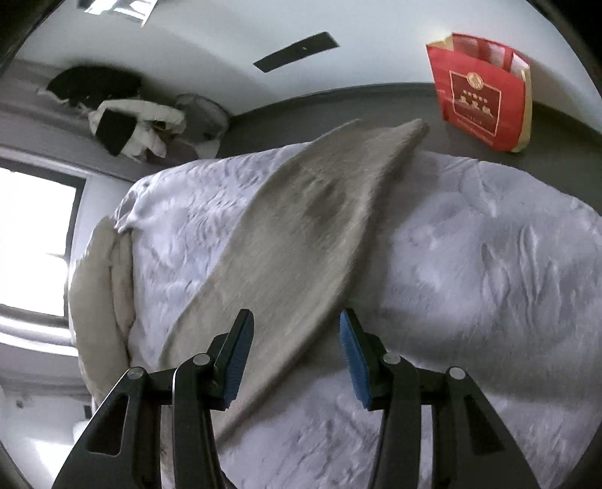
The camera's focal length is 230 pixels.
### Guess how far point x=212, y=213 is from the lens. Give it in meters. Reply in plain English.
Point x=212, y=213 lies at roughly 0.227 meters from the camera.

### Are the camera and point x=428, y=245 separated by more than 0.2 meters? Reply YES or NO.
NO

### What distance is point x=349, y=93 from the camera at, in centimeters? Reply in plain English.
Along the camera's viewing axis, point x=349, y=93 is 71.6 centimeters out.

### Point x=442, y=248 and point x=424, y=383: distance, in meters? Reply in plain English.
The distance of point x=442, y=248 from point x=424, y=383 is about 0.071 meters.

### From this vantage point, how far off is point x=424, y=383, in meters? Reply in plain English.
The range from the camera to point x=424, y=383 is 0.062 meters.

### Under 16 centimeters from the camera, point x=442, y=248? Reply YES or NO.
YES

